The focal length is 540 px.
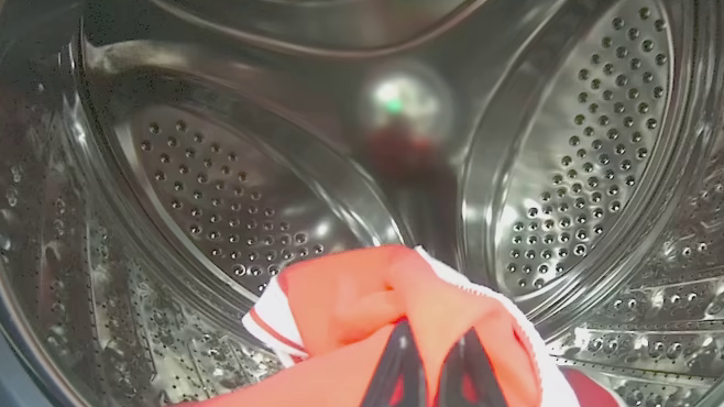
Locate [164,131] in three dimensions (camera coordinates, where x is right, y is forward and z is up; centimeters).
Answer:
(-14.9, 43.6, 5.4)

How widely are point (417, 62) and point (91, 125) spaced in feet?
0.77

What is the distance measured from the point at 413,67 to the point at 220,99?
150mm

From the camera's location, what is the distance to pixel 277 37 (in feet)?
1.35

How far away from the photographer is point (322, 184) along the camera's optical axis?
1.523ft

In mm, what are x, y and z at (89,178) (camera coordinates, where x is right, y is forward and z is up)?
(-183, 388, 16)

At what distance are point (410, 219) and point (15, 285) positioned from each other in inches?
12.05

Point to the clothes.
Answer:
(342, 304)

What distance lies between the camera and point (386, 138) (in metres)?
0.44

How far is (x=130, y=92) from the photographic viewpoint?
0.42 metres

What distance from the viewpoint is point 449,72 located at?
0.41 m

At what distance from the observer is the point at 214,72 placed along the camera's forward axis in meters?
0.42

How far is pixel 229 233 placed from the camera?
454 millimetres

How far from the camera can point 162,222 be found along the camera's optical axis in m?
0.44

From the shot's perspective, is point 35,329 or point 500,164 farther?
point 500,164

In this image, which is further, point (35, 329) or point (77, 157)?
point (77, 157)

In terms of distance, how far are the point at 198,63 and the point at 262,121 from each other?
0.06 meters
